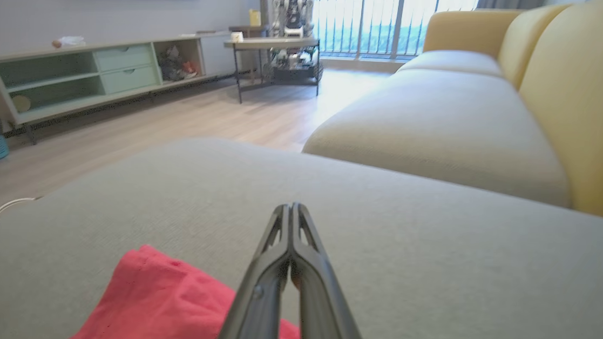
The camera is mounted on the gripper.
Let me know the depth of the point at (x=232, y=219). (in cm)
31 cm
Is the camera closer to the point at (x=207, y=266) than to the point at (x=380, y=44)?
Yep
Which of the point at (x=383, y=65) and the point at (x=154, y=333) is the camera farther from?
The point at (x=383, y=65)
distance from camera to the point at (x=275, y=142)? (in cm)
155 cm
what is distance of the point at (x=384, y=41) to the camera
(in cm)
378 cm
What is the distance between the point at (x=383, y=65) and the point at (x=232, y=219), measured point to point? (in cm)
386 cm
